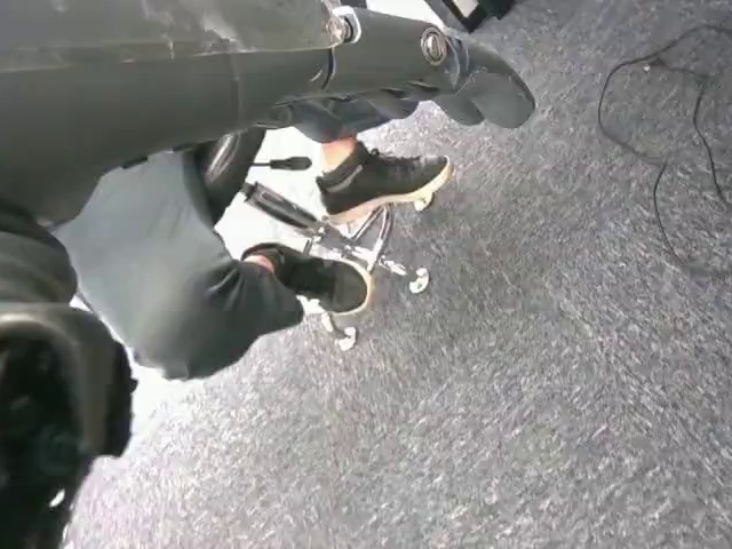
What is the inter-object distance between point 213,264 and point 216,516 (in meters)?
0.820

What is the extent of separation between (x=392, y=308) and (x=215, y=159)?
444 millimetres

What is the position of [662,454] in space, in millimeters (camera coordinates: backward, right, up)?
(-530, 341, -208)

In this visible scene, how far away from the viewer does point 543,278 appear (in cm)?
75.8

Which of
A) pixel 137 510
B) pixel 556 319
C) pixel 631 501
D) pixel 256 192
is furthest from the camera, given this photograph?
pixel 137 510

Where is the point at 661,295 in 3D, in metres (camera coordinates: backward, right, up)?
(-0.607, 0.388, -0.028)

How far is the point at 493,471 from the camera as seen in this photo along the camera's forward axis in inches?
26.87

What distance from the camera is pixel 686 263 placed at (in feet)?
1.968

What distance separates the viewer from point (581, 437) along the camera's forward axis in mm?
609

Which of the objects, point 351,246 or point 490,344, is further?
point 351,246

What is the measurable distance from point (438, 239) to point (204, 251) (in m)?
0.522

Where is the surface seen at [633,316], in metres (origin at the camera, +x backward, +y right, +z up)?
(-0.626, 0.359, -0.056)

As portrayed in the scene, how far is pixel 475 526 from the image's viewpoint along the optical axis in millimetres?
669

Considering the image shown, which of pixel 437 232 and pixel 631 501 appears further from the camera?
pixel 437 232

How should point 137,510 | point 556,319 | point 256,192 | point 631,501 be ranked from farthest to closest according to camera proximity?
1. point 137,510
2. point 256,192
3. point 556,319
4. point 631,501

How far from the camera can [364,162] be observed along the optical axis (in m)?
0.947

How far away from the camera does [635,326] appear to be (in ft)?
2.022

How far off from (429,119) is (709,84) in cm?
65.3

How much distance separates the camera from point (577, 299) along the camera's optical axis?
2.295ft

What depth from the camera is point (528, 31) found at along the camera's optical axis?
1060 millimetres

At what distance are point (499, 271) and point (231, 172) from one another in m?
0.464

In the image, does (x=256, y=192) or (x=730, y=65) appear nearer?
(x=730, y=65)

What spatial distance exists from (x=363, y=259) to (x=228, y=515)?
0.655 meters
